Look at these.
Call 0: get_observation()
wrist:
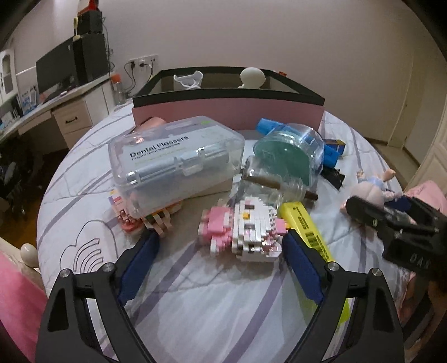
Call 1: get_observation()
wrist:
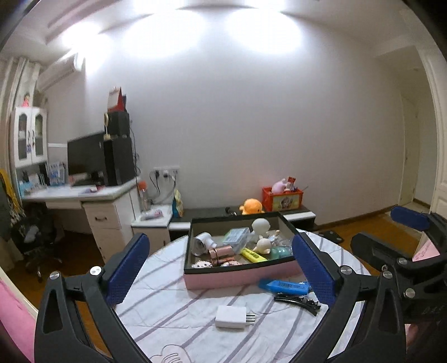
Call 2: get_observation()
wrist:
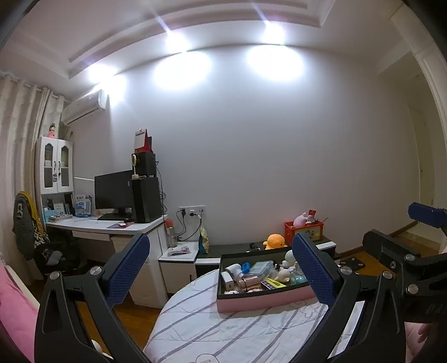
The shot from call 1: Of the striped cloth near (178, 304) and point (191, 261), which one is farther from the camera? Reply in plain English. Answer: point (191, 261)
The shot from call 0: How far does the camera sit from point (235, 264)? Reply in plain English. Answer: Point (235, 264) sits about 102 millimeters away.
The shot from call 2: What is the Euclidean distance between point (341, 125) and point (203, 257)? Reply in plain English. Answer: Best guess: 1923 millimeters.
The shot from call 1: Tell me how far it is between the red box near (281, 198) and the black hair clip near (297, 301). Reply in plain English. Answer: roughly 1191 millimeters
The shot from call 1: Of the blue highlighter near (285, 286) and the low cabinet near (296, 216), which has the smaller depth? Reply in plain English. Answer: The blue highlighter is closer to the camera.
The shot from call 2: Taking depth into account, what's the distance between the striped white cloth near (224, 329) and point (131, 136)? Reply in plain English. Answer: Straight line: 1849 millimeters.
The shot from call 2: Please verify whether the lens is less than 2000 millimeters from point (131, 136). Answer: yes
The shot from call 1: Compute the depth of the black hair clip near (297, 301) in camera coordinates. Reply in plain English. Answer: 236 millimeters, roughly.
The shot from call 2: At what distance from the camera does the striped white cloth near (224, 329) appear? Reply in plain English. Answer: 265 millimeters, roughly.
